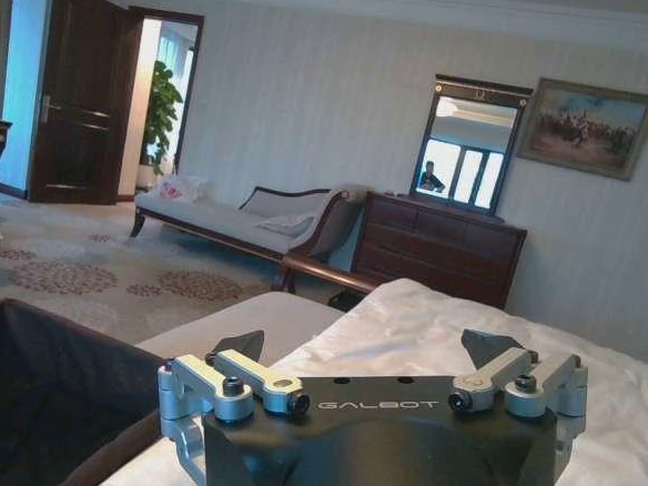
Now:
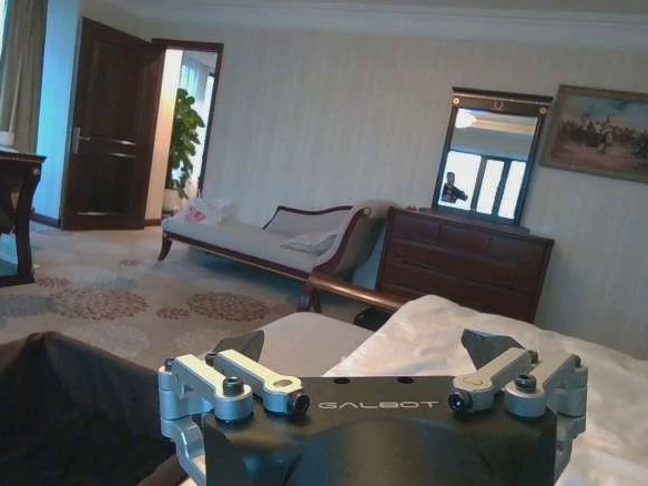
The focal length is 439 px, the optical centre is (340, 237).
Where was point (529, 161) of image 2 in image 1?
[507, 152]
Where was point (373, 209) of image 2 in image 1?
[351, 192]
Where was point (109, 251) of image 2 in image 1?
[78, 225]
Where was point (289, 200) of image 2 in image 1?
[266, 181]
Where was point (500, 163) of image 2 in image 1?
[479, 154]
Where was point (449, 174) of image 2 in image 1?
[429, 163]
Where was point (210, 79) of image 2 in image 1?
[189, 53]
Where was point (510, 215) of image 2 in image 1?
[486, 205]
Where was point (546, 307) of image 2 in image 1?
[516, 296]
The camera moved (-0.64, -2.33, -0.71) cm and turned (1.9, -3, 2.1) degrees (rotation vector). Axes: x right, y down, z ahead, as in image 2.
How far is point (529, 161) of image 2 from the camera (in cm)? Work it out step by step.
Same point in image 1: (507, 152)
Lens distortion: small
With the camera's turn undone = (507, 152) rotated by (-1.9, 3, -2.1) degrees = (530, 159)
Shift in y = 159 - 161 = -2 px, too small to triangulate
Depth by eye ≈ 443.2 cm
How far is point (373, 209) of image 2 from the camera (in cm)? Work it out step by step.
Same point in image 1: (351, 192)
Lens distortion: small
With the camera's turn undone = (351, 192) rotated by (-1.9, 3, -2.1) degrees = (373, 206)
Shift in y = 206 - 209 = -3 px, too small to triangulate
Depth by eye ≈ 426.1 cm
